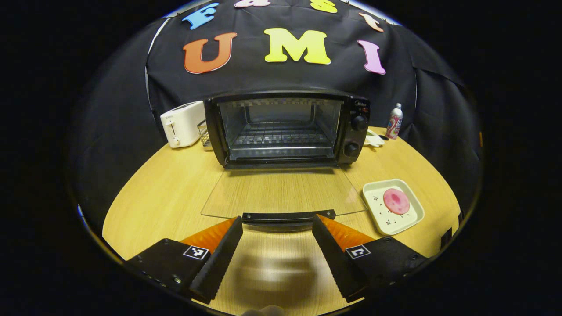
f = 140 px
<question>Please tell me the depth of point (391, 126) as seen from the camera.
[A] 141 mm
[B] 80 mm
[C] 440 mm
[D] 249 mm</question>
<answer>C</answer>
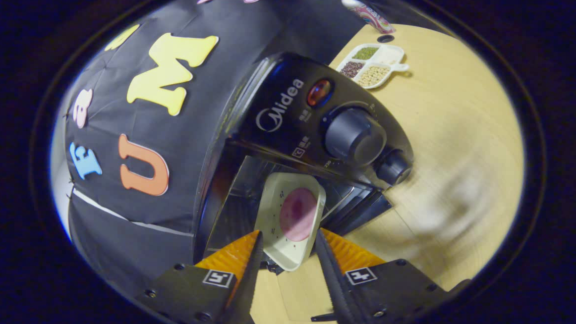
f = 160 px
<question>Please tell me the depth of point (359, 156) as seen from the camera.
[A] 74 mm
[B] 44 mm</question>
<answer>A</answer>
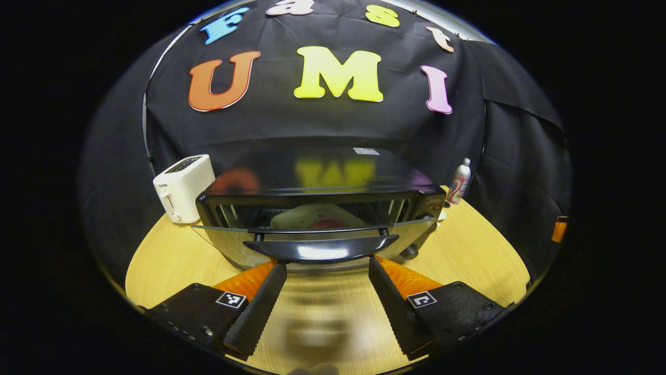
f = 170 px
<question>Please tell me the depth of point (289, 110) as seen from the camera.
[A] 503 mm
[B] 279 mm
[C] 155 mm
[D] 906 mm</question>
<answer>A</answer>
